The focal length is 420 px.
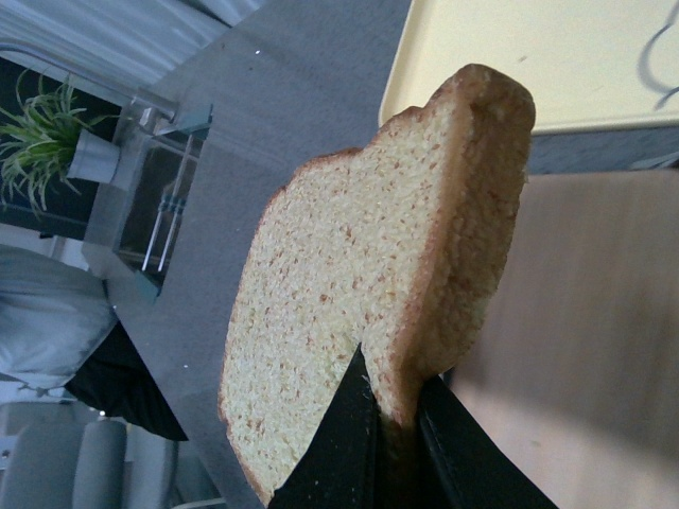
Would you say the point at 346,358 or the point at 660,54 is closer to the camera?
the point at 346,358

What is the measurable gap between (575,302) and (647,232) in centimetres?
4.3

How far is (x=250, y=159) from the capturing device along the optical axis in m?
0.59

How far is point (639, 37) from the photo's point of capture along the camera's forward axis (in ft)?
0.72

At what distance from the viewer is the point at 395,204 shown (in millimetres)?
95

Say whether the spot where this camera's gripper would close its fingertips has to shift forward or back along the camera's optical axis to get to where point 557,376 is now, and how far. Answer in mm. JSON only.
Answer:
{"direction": "forward", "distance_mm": 100}

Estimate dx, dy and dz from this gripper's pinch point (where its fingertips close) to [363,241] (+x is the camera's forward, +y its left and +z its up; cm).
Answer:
(0.5, 0.2, 2.7)

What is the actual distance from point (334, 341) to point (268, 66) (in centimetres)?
60.7

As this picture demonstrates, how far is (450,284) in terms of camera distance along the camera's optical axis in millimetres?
78

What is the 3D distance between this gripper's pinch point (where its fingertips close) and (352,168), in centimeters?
5.8

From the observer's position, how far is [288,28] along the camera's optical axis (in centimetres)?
59.7

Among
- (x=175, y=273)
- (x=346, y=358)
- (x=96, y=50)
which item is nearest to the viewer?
(x=346, y=358)

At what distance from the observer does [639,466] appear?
17.0 centimetres

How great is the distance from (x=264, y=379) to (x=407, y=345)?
0.273 feet

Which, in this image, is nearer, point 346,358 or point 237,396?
point 346,358

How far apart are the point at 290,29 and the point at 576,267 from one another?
539 mm

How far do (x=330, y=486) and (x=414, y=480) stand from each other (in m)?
0.02

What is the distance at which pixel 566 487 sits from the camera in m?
0.19

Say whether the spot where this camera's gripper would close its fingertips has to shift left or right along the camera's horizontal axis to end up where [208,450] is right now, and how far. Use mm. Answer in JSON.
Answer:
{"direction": "left", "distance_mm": 163}

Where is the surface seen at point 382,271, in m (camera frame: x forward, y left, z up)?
(0.092, -0.009, -0.003)

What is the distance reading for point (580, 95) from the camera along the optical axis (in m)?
0.23

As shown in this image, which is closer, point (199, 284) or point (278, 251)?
point (278, 251)

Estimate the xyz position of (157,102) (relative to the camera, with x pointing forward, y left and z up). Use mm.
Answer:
(984, 427, 369)

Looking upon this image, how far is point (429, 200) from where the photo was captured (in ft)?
0.27

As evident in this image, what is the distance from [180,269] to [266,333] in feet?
2.08

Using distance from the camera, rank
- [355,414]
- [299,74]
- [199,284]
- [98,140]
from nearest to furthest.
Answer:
[355,414] < [299,74] < [199,284] < [98,140]

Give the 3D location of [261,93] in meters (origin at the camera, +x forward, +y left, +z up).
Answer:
(0.620, 0.115, 0.244)
